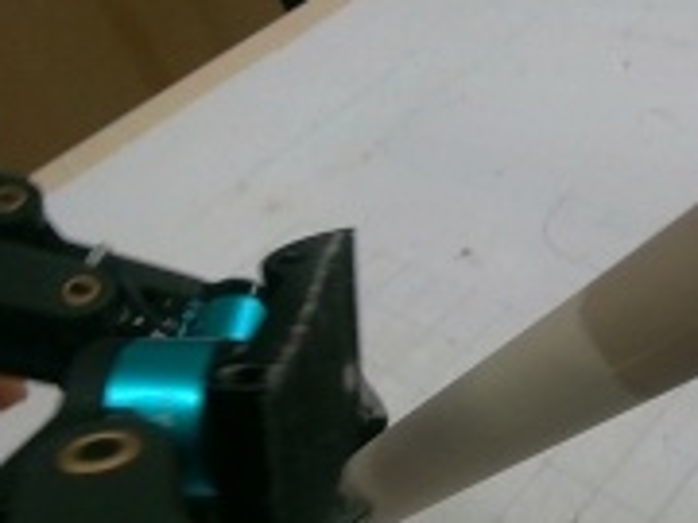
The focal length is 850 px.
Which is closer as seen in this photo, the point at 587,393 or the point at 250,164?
the point at 587,393

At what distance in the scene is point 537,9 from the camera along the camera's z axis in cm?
51.7

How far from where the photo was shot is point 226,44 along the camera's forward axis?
199.7 centimetres

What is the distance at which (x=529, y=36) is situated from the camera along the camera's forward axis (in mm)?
491

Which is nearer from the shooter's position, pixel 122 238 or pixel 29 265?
pixel 29 265

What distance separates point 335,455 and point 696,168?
27.2 cm

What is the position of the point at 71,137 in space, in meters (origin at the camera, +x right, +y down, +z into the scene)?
(-0.585, -0.267, 1.903)

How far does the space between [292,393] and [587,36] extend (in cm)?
42.6

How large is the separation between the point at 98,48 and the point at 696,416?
5.918 feet

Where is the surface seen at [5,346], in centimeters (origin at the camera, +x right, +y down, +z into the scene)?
(-5.1, 1.3, 13.4)

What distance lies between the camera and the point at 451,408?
11.5cm

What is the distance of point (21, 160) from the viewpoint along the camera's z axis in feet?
6.139

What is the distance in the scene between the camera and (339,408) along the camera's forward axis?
0.400 feet

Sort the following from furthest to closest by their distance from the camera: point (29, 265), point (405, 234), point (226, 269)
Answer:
point (226, 269) → point (405, 234) → point (29, 265)

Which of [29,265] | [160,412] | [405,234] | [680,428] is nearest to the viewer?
[160,412]

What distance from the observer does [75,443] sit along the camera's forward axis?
7.0 cm

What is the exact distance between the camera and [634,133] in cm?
37.4

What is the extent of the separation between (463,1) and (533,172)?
23.4cm

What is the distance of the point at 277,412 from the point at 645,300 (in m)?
0.038

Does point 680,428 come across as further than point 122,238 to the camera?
No

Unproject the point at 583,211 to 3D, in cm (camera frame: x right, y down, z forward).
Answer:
(9.9, -2.1, 34.4)

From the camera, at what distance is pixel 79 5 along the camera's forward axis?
1.813 m

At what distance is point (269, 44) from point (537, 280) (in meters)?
0.396
